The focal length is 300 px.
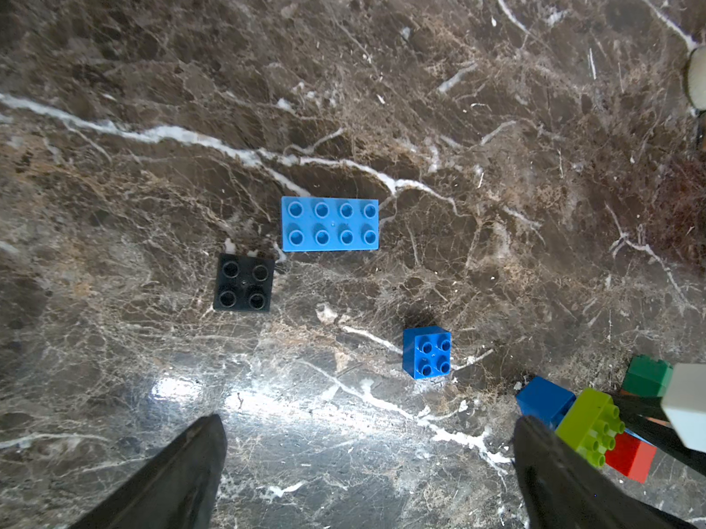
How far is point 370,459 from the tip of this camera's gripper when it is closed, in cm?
17.2

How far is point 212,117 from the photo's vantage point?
185 mm

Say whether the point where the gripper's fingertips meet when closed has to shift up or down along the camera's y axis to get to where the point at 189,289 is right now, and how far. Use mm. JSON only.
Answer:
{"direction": "up", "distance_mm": 36}

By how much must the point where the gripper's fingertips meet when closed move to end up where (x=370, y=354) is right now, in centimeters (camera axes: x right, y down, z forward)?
(1.0, 1.5, 13.4)

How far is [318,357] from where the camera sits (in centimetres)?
21.7

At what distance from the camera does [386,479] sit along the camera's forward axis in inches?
9.56

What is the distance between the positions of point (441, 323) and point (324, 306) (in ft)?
0.332

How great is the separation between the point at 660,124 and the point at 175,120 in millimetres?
465

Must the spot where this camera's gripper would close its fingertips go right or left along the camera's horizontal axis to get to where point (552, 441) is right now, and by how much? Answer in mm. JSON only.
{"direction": "right", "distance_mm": 50}

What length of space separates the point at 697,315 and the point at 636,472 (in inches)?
8.46

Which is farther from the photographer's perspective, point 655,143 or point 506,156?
point 655,143

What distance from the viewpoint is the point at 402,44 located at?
217mm

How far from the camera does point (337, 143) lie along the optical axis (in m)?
0.208

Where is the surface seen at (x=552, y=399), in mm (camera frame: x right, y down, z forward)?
(179, 114, 258)

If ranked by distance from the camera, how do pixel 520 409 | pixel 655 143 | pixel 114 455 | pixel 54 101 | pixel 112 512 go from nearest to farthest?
pixel 112 512 → pixel 54 101 → pixel 114 455 → pixel 520 409 → pixel 655 143

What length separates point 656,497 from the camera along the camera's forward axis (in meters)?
0.365

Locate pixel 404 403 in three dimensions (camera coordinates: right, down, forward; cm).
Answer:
(4.3, 10.7, 24.2)

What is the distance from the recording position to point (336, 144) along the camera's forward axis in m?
0.209

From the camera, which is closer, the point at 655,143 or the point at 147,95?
the point at 147,95

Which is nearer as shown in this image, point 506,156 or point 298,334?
point 298,334

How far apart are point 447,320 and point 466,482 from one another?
14.8 cm

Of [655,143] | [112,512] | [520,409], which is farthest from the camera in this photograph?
[655,143]

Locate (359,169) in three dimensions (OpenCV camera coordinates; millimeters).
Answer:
(5, -65, 215)

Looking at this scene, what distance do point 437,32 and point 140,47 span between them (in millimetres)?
198

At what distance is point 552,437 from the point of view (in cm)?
7.9

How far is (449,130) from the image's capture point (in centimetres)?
23.4

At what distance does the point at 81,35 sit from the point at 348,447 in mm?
293
